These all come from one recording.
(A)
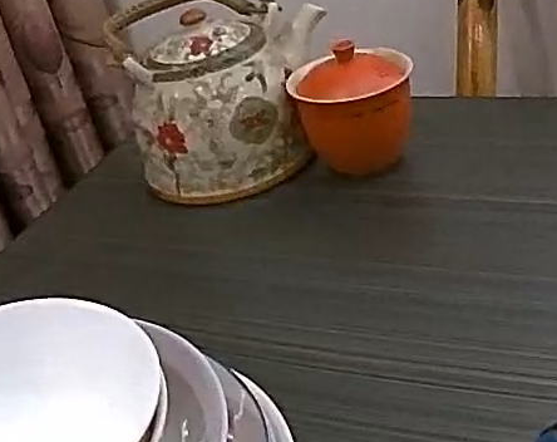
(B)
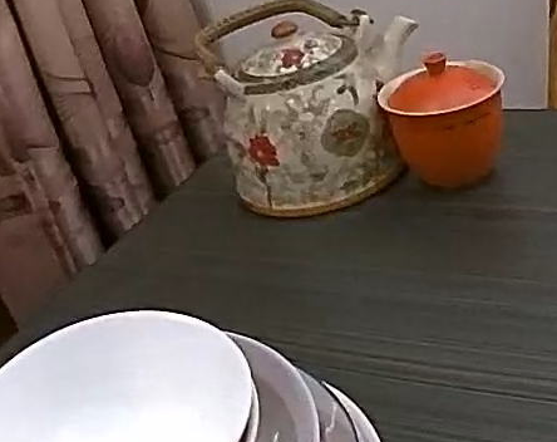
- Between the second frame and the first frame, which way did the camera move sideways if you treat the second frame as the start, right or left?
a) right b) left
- a)
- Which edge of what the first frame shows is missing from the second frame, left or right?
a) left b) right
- b)
